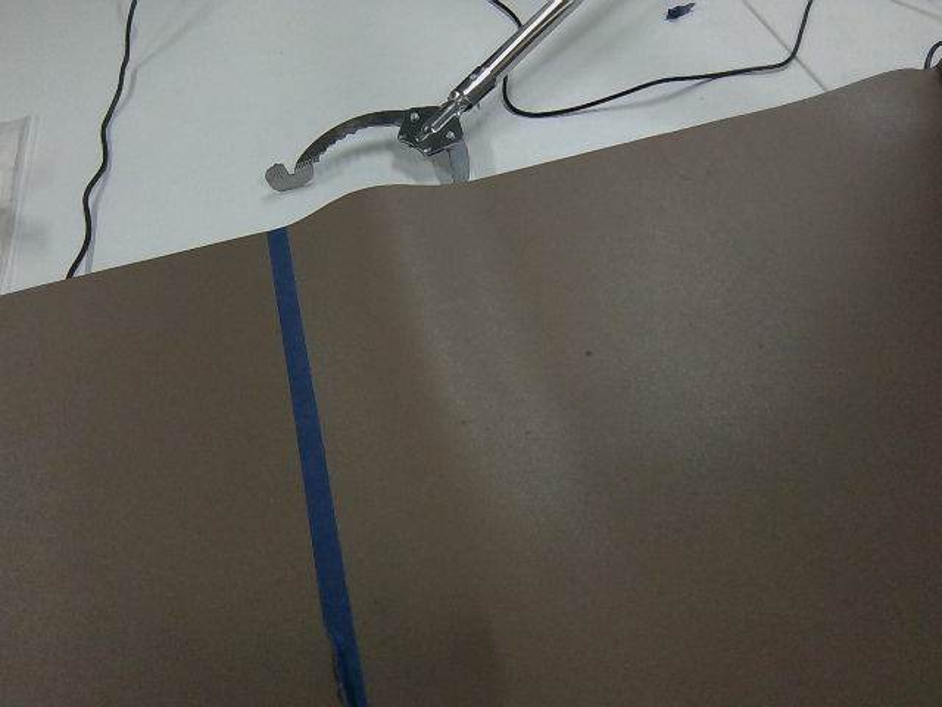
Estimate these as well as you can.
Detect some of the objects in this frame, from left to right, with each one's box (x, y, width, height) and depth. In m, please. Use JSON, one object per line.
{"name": "clear plastic bag", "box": [0, 118, 31, 175], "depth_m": 0.564}
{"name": "brown paper sheet", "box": [0, 72, 942, 635], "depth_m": 0.272}
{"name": "metal adjustable wrench", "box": [265, 0, 316, 191], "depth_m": 0.497}
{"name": "blue tape strip", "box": [268, 228, 98, 479], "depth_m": 0.242}

